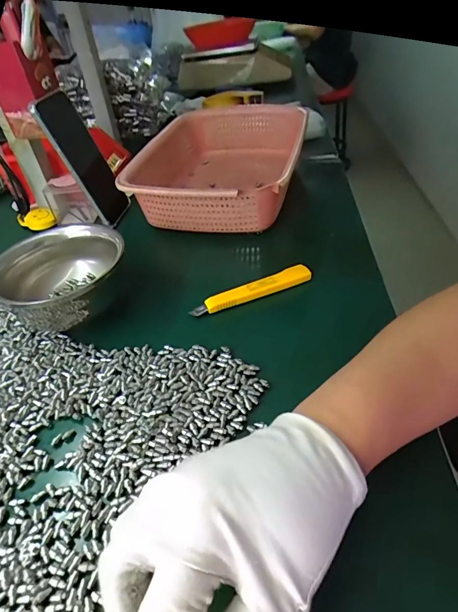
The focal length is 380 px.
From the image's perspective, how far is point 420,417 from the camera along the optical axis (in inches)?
8.93

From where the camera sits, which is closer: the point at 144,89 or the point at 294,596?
the point at 294,596

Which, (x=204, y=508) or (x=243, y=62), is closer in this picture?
(x=204, y=508)

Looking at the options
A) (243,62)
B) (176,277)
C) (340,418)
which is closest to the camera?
(340,418)

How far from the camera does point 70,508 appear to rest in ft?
0.800

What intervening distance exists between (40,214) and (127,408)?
1.221ft

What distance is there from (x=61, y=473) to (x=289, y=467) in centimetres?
17.8

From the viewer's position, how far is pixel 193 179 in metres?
0.615

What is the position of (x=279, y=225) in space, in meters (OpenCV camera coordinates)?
(0.066, -0.107, 0.499)

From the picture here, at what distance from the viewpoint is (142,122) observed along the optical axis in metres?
0.789

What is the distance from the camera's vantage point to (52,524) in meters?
0.237

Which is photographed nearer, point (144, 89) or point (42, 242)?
point (42, 242)

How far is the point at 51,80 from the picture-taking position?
46.9 cm

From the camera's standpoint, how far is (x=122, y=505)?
241 millimetres

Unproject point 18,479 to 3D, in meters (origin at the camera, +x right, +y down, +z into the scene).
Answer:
(-0.146, 0.121, 0.262)

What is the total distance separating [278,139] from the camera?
61.0 cm

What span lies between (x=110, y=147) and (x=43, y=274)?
0.356 meters

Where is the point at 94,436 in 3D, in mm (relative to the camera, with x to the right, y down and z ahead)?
(-101, 97, 282)

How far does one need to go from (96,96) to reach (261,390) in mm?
694

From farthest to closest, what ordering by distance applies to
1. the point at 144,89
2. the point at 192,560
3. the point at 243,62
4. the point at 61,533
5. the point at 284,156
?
1. the point at 243,62
2. the point at 144,89
3. the point at 284,156
4. the point at 61,533
5. the point at 192,560

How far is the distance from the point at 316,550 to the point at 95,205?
466 mm

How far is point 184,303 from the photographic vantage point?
0.524 m

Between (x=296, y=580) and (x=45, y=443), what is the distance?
0.214 metres
